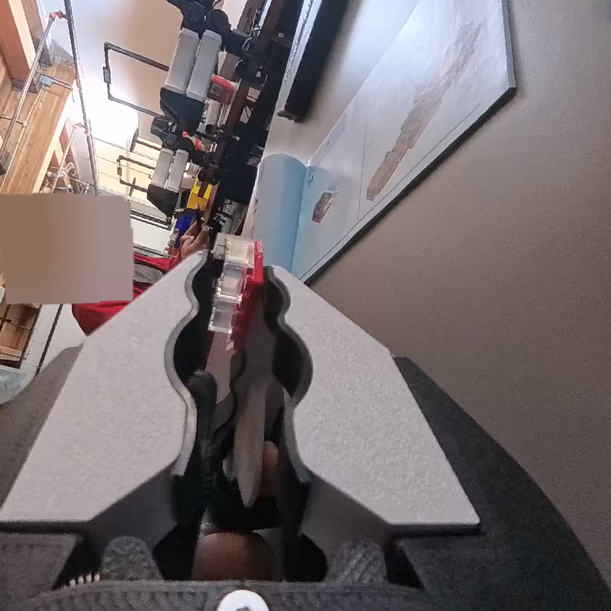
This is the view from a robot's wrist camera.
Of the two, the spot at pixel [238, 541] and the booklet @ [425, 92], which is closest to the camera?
spot at pixel [238, 541]
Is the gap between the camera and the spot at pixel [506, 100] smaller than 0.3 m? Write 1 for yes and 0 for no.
1
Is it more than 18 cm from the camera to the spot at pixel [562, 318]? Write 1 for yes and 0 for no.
0
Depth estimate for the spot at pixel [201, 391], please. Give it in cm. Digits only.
28.6
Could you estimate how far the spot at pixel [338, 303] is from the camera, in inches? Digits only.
9.9
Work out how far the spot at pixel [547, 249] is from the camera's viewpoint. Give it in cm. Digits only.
13.4
